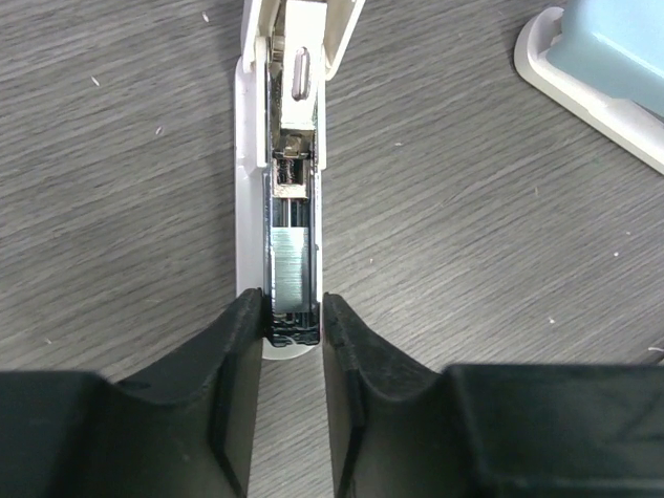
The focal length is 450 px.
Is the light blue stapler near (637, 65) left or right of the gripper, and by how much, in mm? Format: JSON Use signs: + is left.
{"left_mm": -118}

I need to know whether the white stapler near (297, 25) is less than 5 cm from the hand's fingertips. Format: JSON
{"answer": false}

